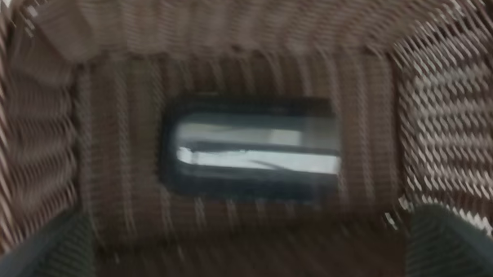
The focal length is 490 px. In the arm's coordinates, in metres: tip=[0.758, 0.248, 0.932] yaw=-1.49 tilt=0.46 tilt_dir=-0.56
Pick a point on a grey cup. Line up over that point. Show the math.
Grey cup: pixel (252, 152)
Spot straight below the gripper: (149, 137)
Error right in the image ≈ 0.057 m
Error up in the image ≈ -0.007 m
Image right, in the arm's axes = (cos(yaw), sin(yaw)) = (cos(-1.49), sin(-1.49)) = (0.081, -0.997)
Image up, in the arm's axes = (-sin(yaw), cos(yaw)) = (0.997, 0.081)
Move = error right × image right + error up × image up = 0.057 × (0.081, -0.997) + (-0.007) × (0.997, 0.081) = (-0.002, -0.057) m
Target = tip + move = (0.758, 0.248) + (-0.002, -0.057) = (0.756, 0.191) m
Distance to move = √((-0.002)² + (-0.057)²) = 0.057 m
Lined up before the move (within 0.02 m)? 0.057 ≥ 0.02, so no
